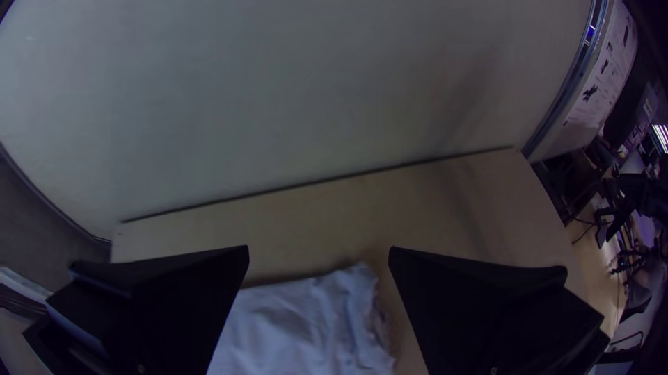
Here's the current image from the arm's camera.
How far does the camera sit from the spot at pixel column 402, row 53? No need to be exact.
12 in.
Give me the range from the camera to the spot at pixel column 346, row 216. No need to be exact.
18 in.
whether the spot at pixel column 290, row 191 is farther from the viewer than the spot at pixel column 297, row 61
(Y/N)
Y.
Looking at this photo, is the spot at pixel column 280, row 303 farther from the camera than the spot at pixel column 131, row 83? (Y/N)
Y.
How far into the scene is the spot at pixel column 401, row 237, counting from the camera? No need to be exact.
17 in.
